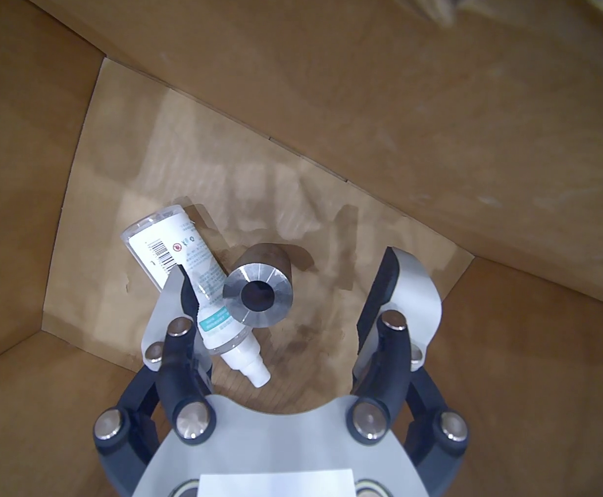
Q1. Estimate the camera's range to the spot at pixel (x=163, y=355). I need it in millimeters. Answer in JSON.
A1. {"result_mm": 75}

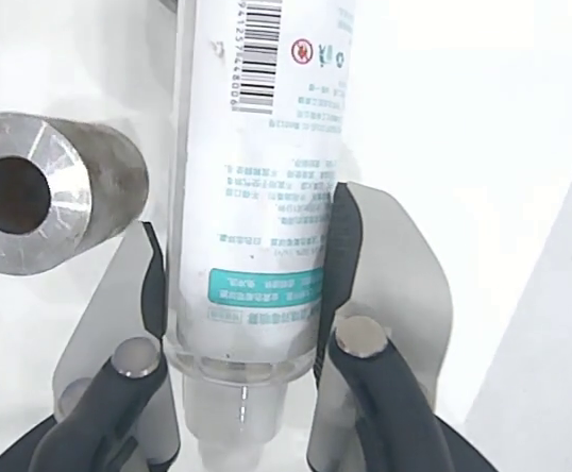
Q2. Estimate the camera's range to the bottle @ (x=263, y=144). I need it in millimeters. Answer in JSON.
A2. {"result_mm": 95}

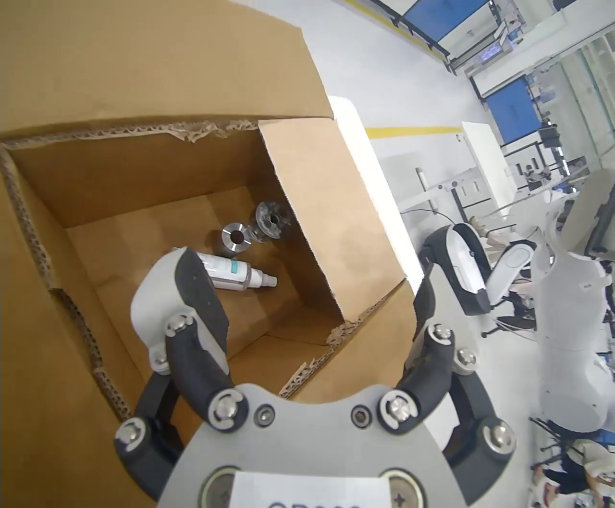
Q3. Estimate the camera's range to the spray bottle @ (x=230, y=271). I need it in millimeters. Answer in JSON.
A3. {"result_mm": 288}

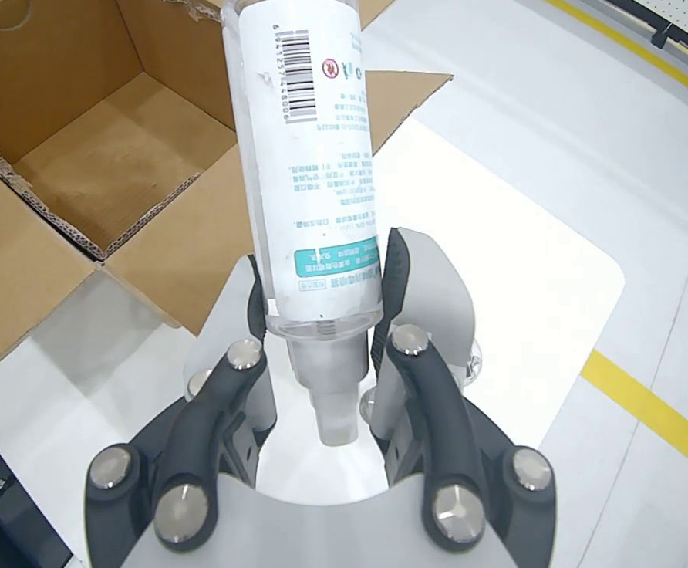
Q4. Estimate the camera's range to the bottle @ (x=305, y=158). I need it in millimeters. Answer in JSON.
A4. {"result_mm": 93}

